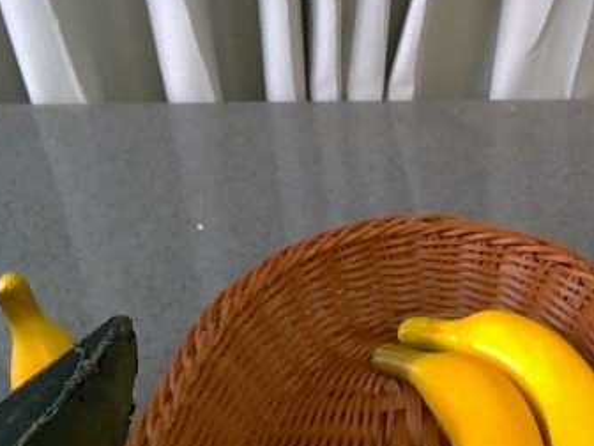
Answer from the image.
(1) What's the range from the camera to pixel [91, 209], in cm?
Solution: roughly 55.7 centimeters
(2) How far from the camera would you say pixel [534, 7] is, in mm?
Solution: roughly 582 millimeters
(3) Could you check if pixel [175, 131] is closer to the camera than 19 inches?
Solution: no
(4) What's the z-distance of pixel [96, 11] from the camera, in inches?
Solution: roughly 26.9 inches
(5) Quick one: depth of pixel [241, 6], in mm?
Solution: roughly 659 millimeters
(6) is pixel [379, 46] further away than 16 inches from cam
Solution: yes
